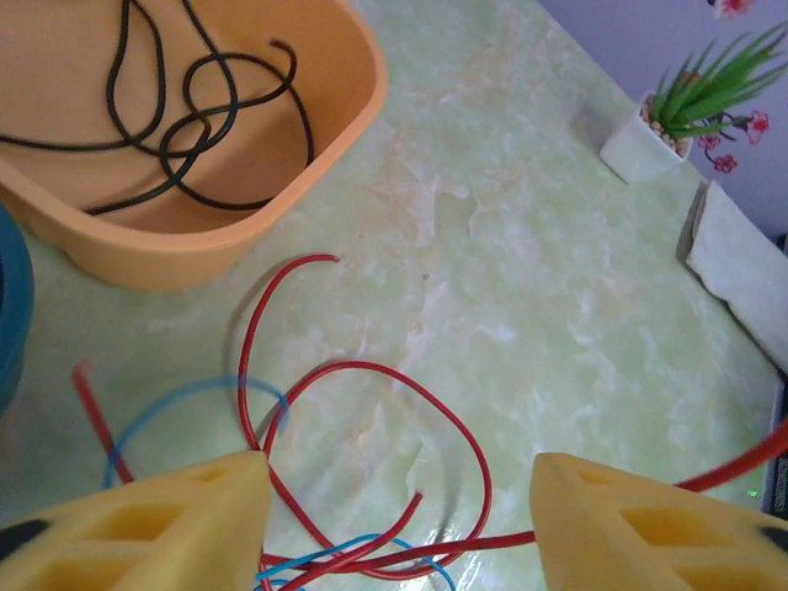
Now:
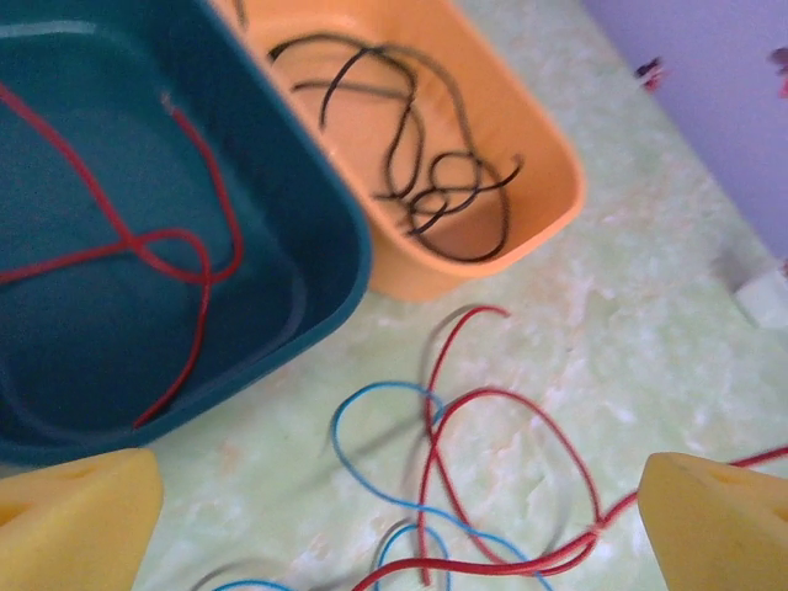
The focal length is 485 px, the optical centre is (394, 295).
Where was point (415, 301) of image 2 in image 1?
[196, 281]
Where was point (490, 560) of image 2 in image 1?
[372, 576]
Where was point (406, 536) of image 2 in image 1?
out of view
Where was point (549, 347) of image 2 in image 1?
[400, 282]
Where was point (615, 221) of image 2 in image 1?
[454, 99]
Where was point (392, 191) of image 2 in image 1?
[124, 134]
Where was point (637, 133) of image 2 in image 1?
out of view
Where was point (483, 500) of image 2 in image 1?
[349, 507]
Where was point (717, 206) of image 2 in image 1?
[567, 54]
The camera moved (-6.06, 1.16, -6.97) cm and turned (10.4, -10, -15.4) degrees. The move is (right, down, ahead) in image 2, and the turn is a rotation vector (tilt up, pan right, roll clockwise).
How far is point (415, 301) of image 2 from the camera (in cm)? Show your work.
In image 1: (196, 281)
Lens distortion: small
Corrected for the turn = (196, 281) rotated by (-10.4, 10, 15.4) degrees = (287, 328)
Disparity in x = 287 - 415 = -128 px
Pixels from centre = 287 - 394 = -107 px
Depth = (focal length * move right - pixels from centre * move ahead) / disparity = (485 * (-6.06) - (-107) * (-6.97)) / (-128) = (-2939.1 - 745.79) / (-128) = -3684.89 / (-128) = 28.8 cm
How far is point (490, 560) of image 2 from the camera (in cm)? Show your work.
In image 1: (372, 576)
Lens distortion: small
Corrected for the turn = (372, 576) rotated by (-10.4, 10, 15.4) degrees = (362, 698)
Disparity in y = 698 - 560 = 138 px
Pixels from centre = 698 - 295 = 403 px
Depth = (focal length * move down - pixels from centre * move ahead) / disparity = (485 * 1.16 - 403 * (-6.97)) / 138 = (562.6 - (-2808.91)) / 138 = 3371.51 / 138 = 24.4 cm
